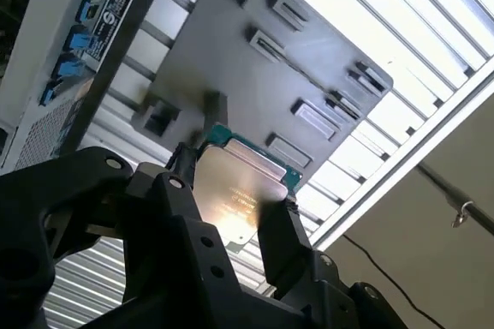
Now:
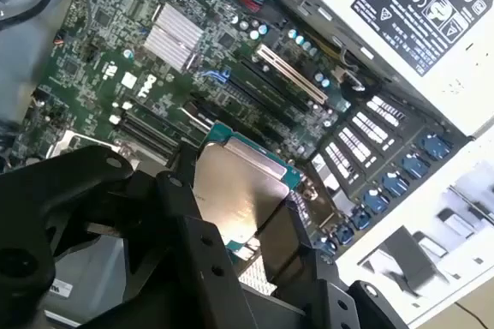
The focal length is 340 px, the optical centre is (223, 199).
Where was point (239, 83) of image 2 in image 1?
out of view
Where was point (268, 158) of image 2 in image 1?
moved
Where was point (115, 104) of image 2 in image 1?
out of view
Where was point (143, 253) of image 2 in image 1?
on the gripper
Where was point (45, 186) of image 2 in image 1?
on the gripper
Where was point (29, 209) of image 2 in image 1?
on the gripper
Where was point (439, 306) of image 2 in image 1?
[325, 239]
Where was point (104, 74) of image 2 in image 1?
out of view
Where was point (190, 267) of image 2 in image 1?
on the gripper
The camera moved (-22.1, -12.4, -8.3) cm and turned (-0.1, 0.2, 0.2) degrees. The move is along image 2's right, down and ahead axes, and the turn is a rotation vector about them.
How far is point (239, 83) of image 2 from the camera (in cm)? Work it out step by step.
Match in image 1: out of view, so can't triangulate
Depth: about 35.0 cm
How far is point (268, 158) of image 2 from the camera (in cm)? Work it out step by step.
Match in image 1: it moved, so can't triangulate
Depth: about 13.9 cm
